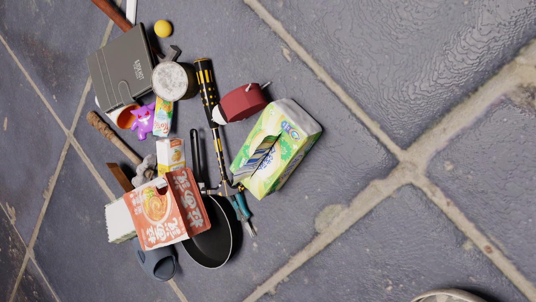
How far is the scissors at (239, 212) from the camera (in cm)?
92.1
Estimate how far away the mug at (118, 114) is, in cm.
105.0
